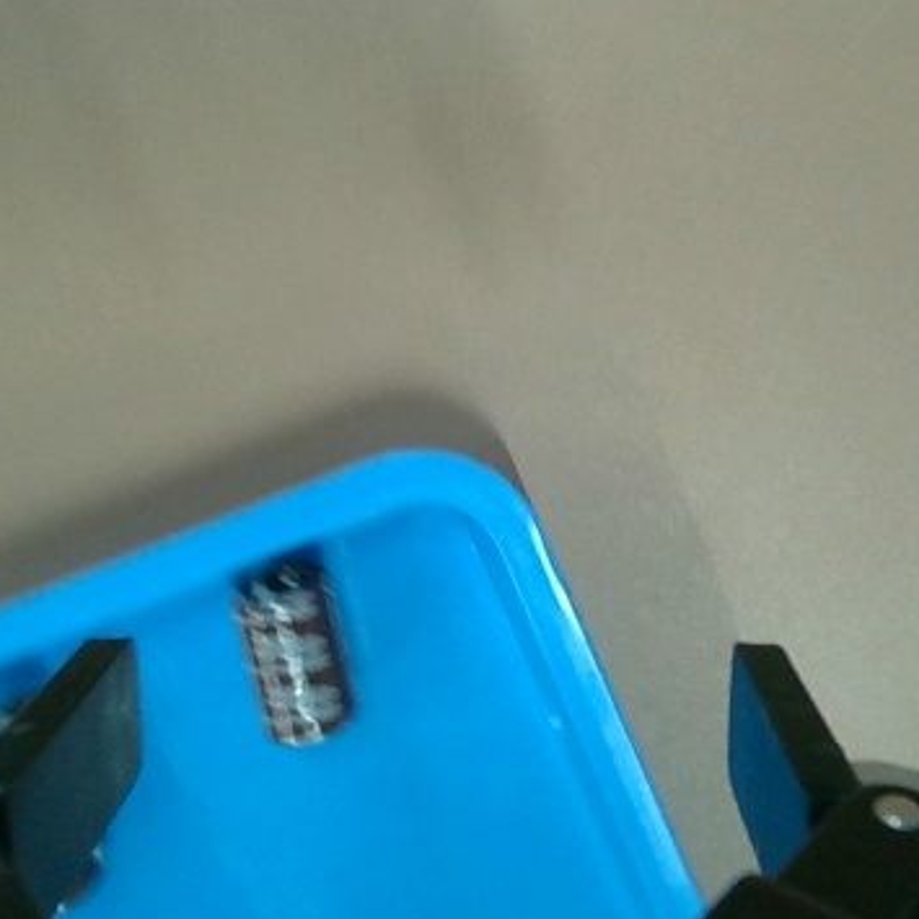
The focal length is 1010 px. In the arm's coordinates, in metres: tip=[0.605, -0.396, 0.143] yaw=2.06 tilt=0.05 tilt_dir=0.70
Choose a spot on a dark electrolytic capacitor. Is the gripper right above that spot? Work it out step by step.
Dark electrolytic capacitor: at (286, 607)
Where the gripper would land: (456, 488)
Gap right in the picture ~ -0.050 m
Gap up in the picture ~ -0.034 m
Picture right, in the arm's axes = (cos(yaw), sin(yaw)) = (cos(2.06), sin(2.06)) = (-0.470, 0.883)
Picture up, in the arm's axes = (-sin(yaw), cos(yaw)) = (-0.883, -0.470)
Move = gap right * picture right + gap up * picture up = -0.050 * (-0.470, 0.883) + (-0.034) * (-0.883, -0.470) = (0.054, -0.028) m
Target = tip + move = (0.605, -0.396) + (0.054, -0.028) = (0.659, -0.424) m
Length of the move = sqrt(0.054**2 + (-0.028)**2) = 0.061 m
Lined up (within 0.02 m)? 0.061 >= 0.02, so no
